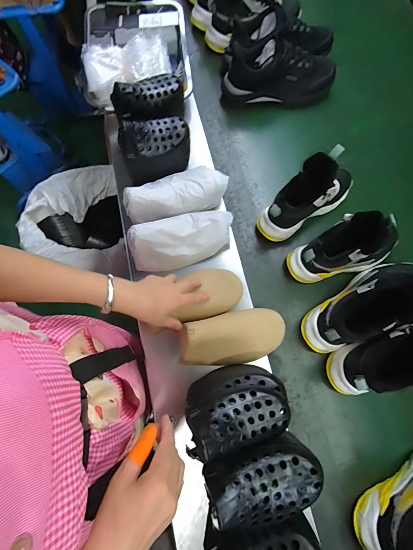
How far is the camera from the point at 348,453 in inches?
21.02

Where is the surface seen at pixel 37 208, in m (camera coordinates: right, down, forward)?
(-0.539, -0.213, 0.899)

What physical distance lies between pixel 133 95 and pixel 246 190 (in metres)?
0.314

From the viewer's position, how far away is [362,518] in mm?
475

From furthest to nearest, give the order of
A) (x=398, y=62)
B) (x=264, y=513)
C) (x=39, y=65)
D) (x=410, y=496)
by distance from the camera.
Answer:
1. (x=39, y=65)
2. (x=398, y=62)
3. (x=410, y=496)
4. (x=264, y=513)

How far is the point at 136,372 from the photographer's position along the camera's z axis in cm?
54.4

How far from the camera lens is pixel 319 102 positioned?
29.35 inches

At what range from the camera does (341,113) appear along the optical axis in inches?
29.05

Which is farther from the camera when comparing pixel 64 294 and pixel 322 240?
pixel 322 240

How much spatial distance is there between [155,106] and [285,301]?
0.495 metres

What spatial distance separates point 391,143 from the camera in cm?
71.9

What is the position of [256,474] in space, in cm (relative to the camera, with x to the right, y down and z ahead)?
(6.1, 24.3, 34.4)

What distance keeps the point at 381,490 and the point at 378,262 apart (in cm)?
42.9

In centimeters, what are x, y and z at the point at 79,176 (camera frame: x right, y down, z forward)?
(-42.9, -33.4, 95.5)

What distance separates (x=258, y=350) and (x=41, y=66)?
153.5 centimetres

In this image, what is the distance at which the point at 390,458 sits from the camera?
0.538m

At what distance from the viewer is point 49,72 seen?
1287 mm

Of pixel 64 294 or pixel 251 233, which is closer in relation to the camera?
pixel 64 294

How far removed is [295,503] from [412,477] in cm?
29.4

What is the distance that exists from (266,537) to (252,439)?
13.4 cm

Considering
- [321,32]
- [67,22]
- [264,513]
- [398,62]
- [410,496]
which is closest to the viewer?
[264,513]

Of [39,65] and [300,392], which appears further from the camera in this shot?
[39,65]

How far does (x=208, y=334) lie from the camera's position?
497 mm
